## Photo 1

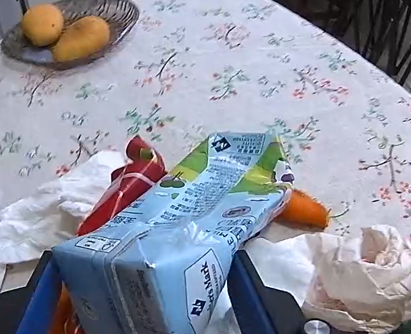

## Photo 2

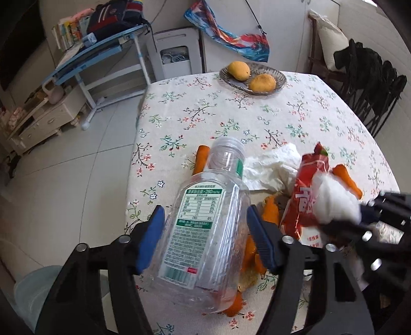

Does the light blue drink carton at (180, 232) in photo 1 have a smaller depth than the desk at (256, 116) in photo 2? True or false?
true
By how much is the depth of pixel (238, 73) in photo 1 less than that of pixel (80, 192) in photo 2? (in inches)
15.0 inches
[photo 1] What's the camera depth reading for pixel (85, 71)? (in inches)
12.3 inches
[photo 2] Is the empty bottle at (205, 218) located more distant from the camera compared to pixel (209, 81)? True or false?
false
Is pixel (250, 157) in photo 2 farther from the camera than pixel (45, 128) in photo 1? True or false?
false
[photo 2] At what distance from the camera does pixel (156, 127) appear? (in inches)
9.6 inches
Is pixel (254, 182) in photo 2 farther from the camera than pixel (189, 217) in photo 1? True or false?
true
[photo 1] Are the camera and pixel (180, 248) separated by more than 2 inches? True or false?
true
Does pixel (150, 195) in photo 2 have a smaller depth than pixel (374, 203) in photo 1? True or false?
true
